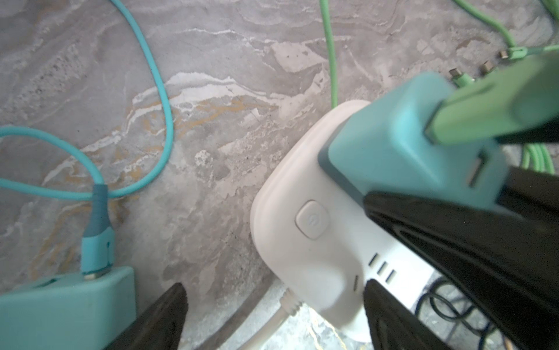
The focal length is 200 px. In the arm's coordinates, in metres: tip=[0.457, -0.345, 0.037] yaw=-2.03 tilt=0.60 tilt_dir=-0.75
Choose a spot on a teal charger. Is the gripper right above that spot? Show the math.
Teal charger: at (377, 155)
Going straight down, the gripper lands at: (264, 274)
Offset right in the image ≈ 0.022 m
Offset up in the image ≈ 0.053 m
Image right, in the arm's axes = (cos(yaw), sin(yaw)) = (cos(-2.03), sin(-2.03)) = (-0.443, -0.896)
Image up, in the arm's axes = (-sin(yaw), cos(yaw)) = (0.896, -0.443)
Move = offset right * image right + offset up * image up = 0.022 * (-0.443, -0.896) + 0.053 * (0.896, -0.443) = (0.038, -0.043) m
Target = tip + move = (0.457, -0.345) + (0.038, -0.043) = (0.495, -0.388) m
Length of the move = sqrt(0.038^2 + (-0.043)^2) = 0.057 m
Lined up (within 0.02 m)? 0.057 >= 0.02, so no
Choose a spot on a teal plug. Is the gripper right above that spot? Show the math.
Teal plug: at (97, 241)
Going straight down, the gripper lands at: (264, 274)
Offset right in the image ≈ -0.078 m
Offset up in the image ≈ 0.025 m
Image right, in the arm's axes = (cos(yaw), sin(yaw)) = (cos(-2.03), sin(-2.03)) = (-0.443, -0.896)
Image up, in the arm's axes = (-sin(yaw), cos(yaw)) = (0.896, -0.443)
Move = offset right * image right + offset up * image up = -0.078 * (-0.443, -0.896) + 0.025 * (0.896, -0.443) = (0.057, 0.059) m
Target = tip + move = (0.457, -0.345) + (0.057, 0.059) = (0.514, -0.286) m
Length of the move = sqrt(0.057^2 + 0.059^2) = 0.082 m
Lined up (within 0.02 m)? 0.082 >= 0.02, so no
